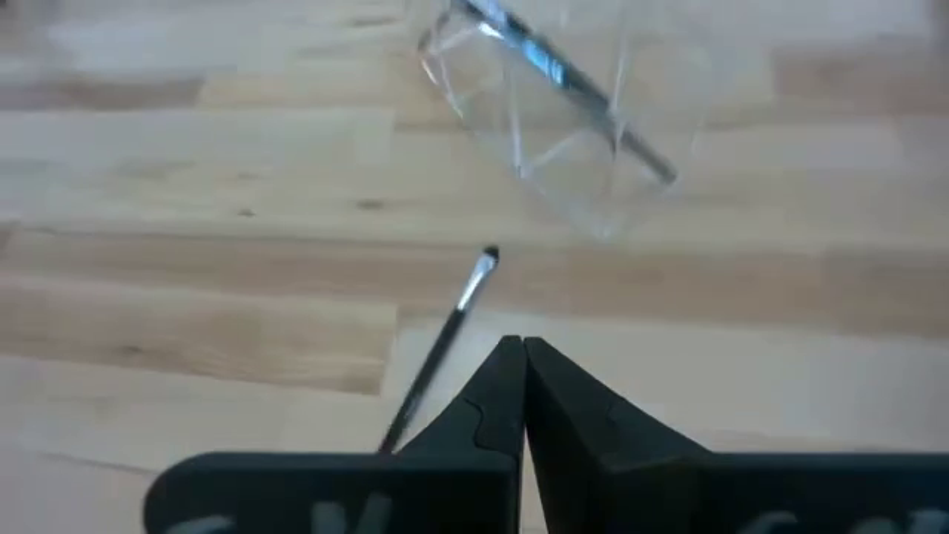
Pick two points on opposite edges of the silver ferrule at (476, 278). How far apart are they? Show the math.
Actual span ≈ 3.0 cm
Opposite edges: (458, 309), (491, 255)
Span in pixels = √((491 − 458)² + (309 − 255)²) = 63 px
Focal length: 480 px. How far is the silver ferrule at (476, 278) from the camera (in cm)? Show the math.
Depth = focal length × actual span / span in pixels = 480 × 3.0 / 63 = 22.9 cm
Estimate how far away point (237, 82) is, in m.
0.32
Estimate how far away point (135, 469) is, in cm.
21.4
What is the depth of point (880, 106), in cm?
23.5
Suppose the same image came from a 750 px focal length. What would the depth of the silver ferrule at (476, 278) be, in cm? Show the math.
Depth = focal length × actual span / span in pixels = 750 × 3.0 / 63 = 35.7 cm
